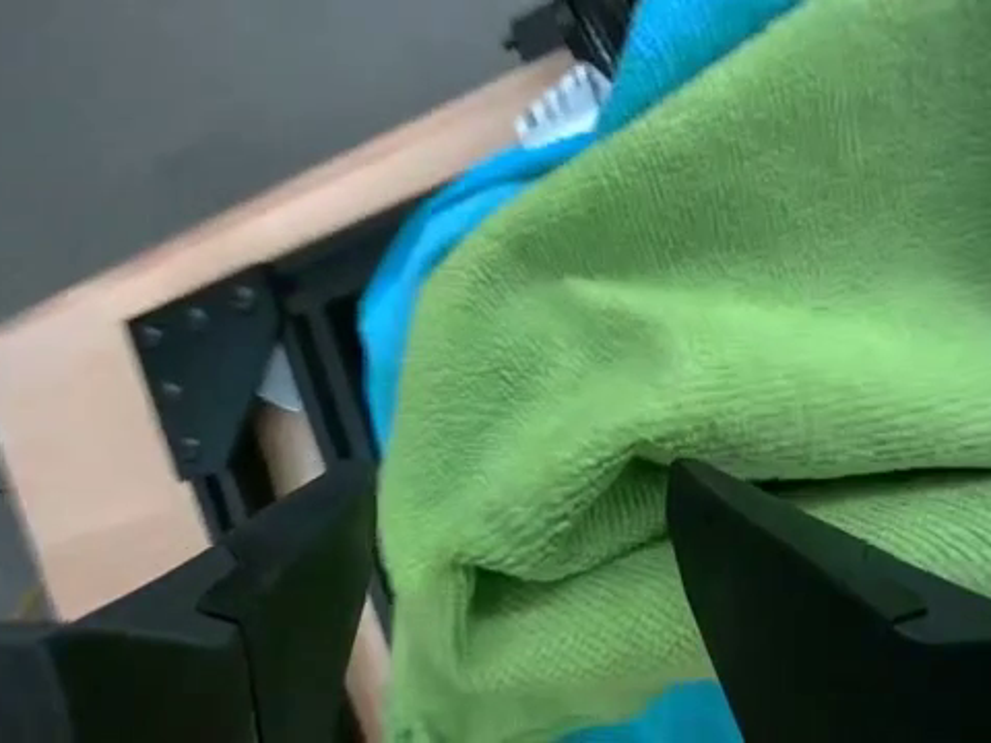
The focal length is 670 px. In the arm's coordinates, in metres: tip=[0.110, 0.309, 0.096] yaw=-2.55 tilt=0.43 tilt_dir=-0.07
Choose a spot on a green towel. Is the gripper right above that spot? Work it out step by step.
Green towel: at (692, 310)
Spot straight below the gripper: (548, 478)
Offset right in the image ~ 0.023 m
Offset up in the image ~ 0.030 m
Image right, in the arm's axes = (cos(yaw), sin(yaw)) = (cos(-2.55), sin(-2.55)) = (-0.830, -0.558)
Image up, in the arm's axes = (-sin(yaw), cos(yaw)) = (0.558, -0.830)
Move = offset right * image right + offset up * image up = 0.023 * (-0.830, -0.558) + 0.030 * (0.558, -0.830) = (-0.002, -0.038) m
Target = tip + move = (0.110, 0.309) + (-0.002, -0.038) = (0.108, 0.271) m
Distance to move = sqrt((-0.002)**2 + (-0.038)**2) = 0.038 m
Lined up (within 0.02 m)? 0.038 >= 0.02, so no
